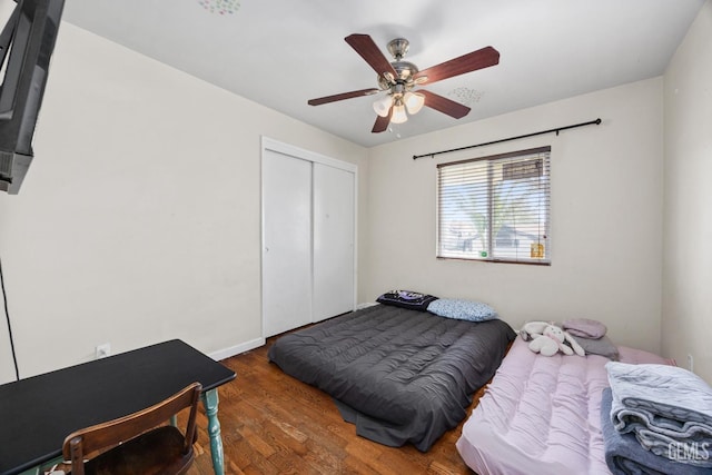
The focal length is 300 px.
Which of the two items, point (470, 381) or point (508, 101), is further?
point (508, 101)

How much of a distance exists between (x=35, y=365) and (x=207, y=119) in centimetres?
210

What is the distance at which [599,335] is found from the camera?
2426 millimetres

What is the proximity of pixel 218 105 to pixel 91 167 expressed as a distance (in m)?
1.13

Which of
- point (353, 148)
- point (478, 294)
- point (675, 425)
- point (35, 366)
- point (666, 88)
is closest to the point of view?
point (675, 425)

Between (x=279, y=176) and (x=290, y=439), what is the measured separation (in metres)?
2.48

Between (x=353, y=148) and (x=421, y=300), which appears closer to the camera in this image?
(x=421, y=300)

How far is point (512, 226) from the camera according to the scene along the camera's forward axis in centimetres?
318

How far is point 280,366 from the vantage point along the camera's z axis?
245 cm

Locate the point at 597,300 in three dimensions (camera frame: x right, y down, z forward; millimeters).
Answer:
(2250, 590, 2744)

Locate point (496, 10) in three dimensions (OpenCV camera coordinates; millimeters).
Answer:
(825, -1331, 1730)

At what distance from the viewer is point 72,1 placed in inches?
67.6

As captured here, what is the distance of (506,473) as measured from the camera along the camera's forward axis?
127cm

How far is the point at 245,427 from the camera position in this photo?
5.83 feet

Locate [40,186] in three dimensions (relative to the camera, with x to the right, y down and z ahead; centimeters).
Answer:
(-194, -31, 181)

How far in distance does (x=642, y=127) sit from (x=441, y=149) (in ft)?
5.93

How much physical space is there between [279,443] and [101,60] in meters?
2.74

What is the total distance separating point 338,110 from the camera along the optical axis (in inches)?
123

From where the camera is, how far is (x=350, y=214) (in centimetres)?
420

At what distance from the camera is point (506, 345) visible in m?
2.86

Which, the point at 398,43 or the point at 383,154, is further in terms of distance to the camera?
the point at 383,154

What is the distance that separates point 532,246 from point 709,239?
144 cm

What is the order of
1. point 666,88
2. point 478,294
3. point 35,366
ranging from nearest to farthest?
point 35,366
point 666,88
point 478,294
